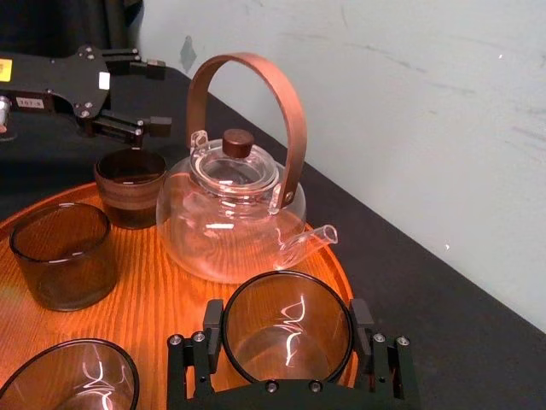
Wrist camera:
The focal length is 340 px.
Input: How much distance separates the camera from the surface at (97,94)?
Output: Approx. 28.8 cm
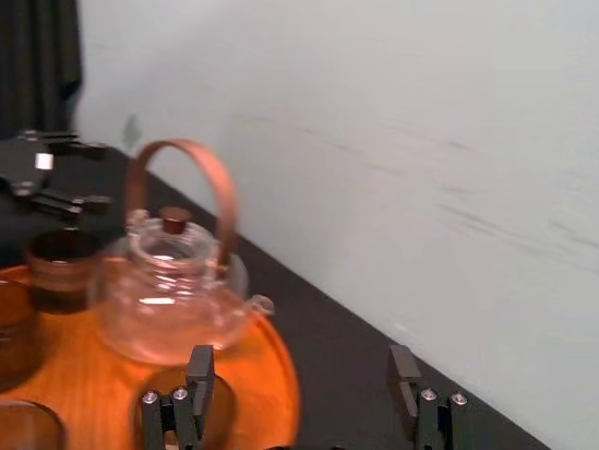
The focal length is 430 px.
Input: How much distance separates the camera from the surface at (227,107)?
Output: Approx. 64.0 cm
